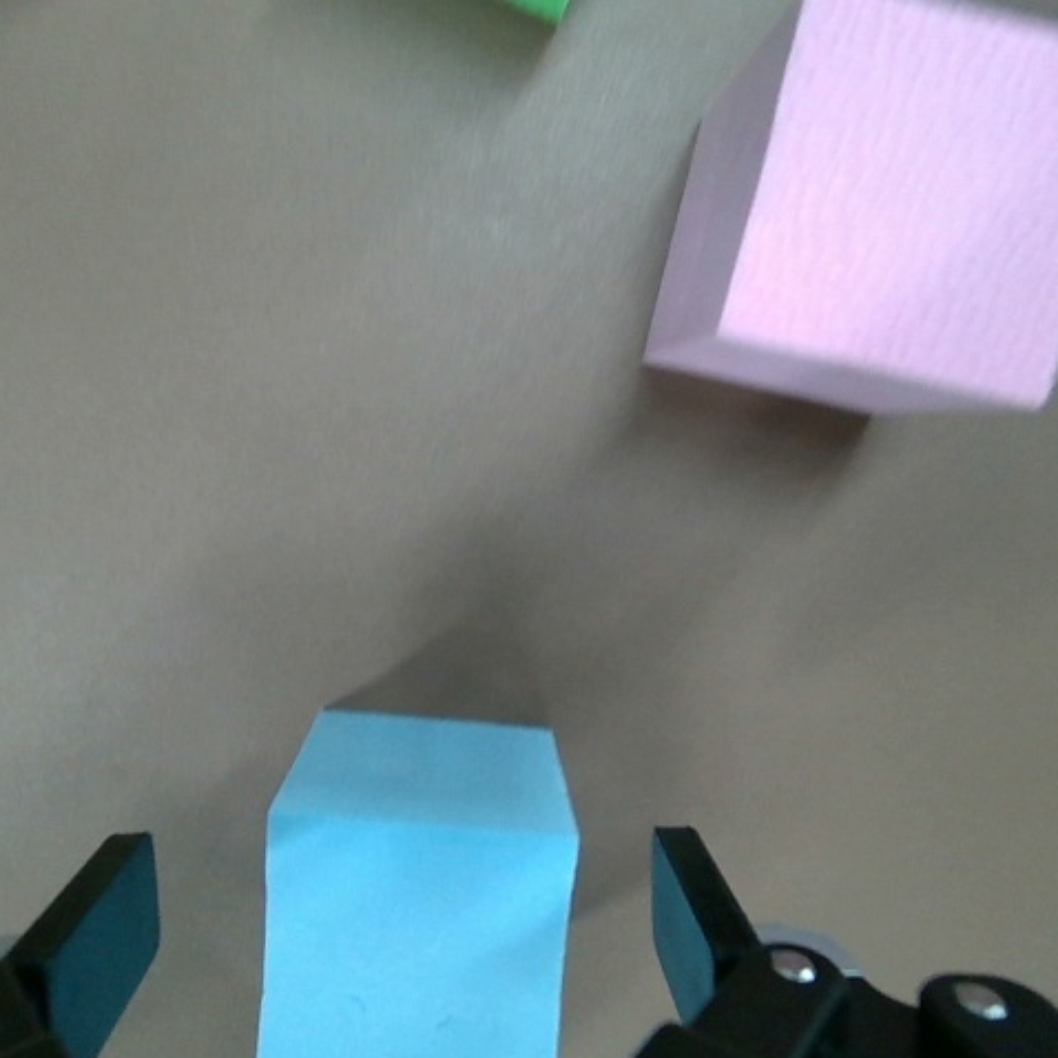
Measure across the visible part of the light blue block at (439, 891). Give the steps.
Actual size ≈ 5.8 cm
Opposite edges: (268, 884), (569, 897)
Apparent size = √((569 − 268)² + (897 − 884)²) = 301 px
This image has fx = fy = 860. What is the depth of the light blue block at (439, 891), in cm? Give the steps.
Distance from the camera = focal length × actual size ÷ apparent size = 860 × 5.8 ÷ 301 = 16.6 cm
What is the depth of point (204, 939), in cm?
22.7
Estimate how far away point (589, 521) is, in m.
0.21
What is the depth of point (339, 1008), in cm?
16.7
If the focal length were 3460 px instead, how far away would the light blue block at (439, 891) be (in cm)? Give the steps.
Distance from the camera = focal length × actual size ÷ apparent size = 3460 × 5.8 ÷ 301 = 66.7 cm
